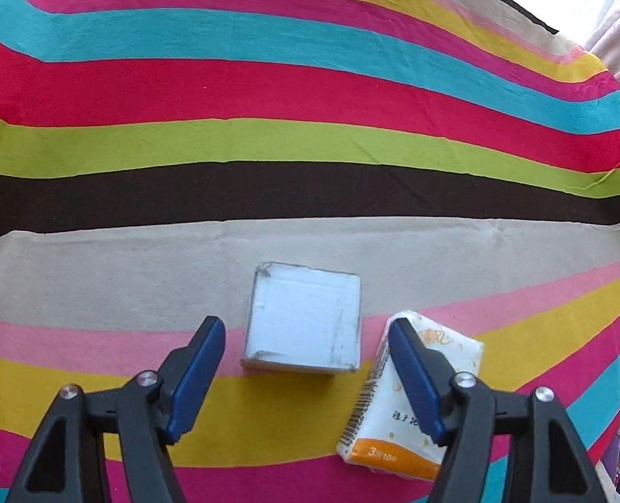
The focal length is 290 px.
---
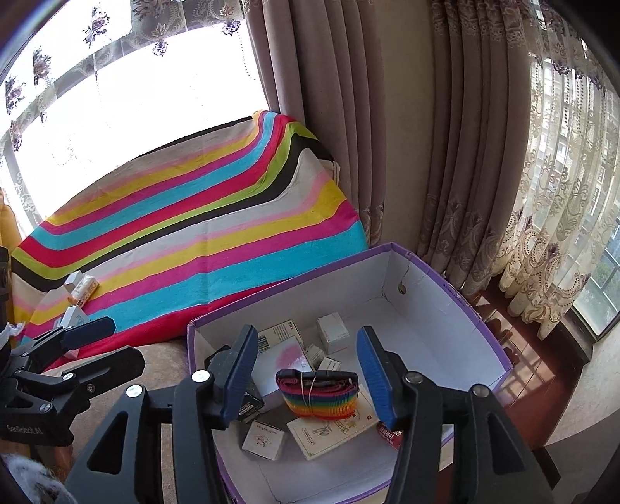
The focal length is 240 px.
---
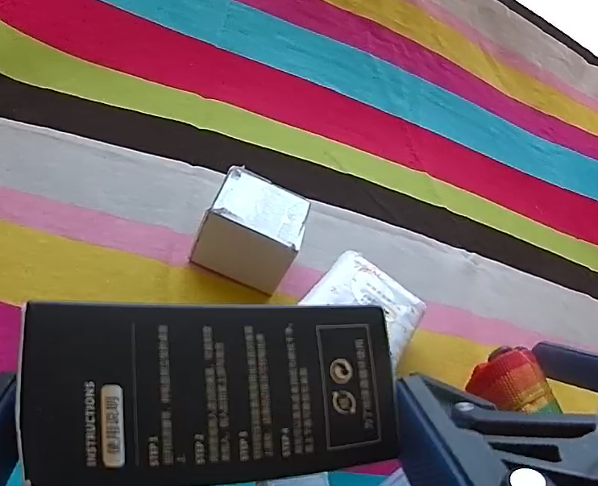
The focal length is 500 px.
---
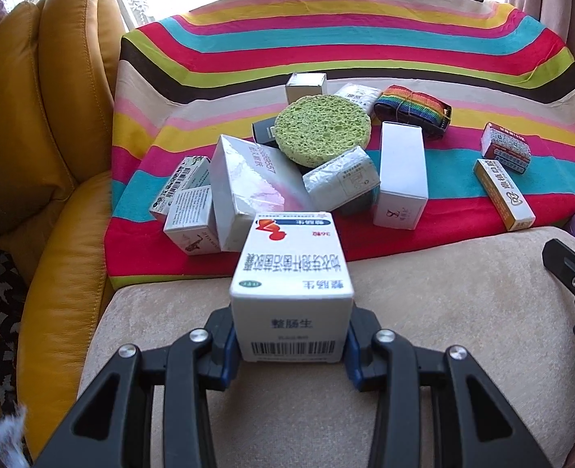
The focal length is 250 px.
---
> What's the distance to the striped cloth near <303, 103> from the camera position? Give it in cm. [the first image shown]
20.9 centimetres.
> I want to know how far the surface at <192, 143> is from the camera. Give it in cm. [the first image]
17.7 centimetres.
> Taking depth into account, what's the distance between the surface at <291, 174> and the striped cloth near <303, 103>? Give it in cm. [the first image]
7.2 centimetres.
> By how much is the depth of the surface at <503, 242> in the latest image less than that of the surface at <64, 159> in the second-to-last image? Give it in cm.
11.2 centimetres.
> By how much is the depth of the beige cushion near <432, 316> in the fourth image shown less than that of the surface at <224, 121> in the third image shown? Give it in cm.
22.2 centimetres.
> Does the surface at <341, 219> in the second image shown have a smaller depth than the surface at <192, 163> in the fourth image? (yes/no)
No.
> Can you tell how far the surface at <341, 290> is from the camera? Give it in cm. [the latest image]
7.7 centimetres.
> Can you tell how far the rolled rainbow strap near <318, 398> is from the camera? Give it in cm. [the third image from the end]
19.5 centimetres.
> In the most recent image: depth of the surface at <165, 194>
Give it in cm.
22.0 centimetres.
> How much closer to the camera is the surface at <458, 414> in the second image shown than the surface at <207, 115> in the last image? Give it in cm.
26.7 centimetres.
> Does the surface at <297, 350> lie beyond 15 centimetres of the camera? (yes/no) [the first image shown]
No.
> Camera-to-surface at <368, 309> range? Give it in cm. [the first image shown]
15.1 centimetres.
